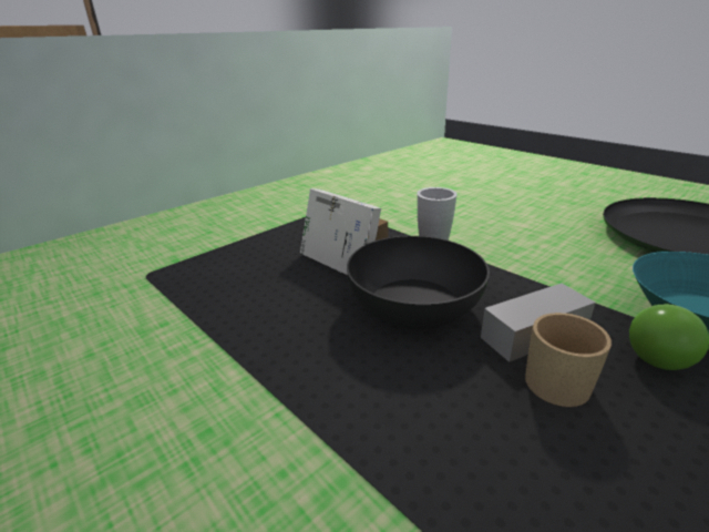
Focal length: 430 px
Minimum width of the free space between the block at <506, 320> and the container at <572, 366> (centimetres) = 1.2 cm
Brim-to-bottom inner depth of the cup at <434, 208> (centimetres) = 7.3 cm
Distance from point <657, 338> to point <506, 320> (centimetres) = 12.0 cm
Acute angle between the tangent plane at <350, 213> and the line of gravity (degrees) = 17 deg
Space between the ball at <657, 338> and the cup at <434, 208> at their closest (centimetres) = 24.2 cm
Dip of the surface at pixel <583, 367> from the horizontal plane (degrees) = 88 deg
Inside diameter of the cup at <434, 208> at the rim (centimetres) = 4.5 cm
